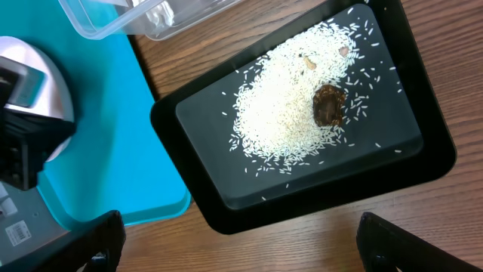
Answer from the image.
Prompt: Determine whether the brown scrap near 329,97 is wider than 4 centimetres.
A) No B) Yes
Response: A

Prompt: Estimate the actual length of the brown scrap near 329,97.
A) 2.3 centimetres B) 4.1 centimetres
Response: B

Prompt: What's the camera depth reading for the black tray near 364,171?
A) 44.5 centimetres B) 16.8 centimetres C) 27.3 centimetres
Response: C

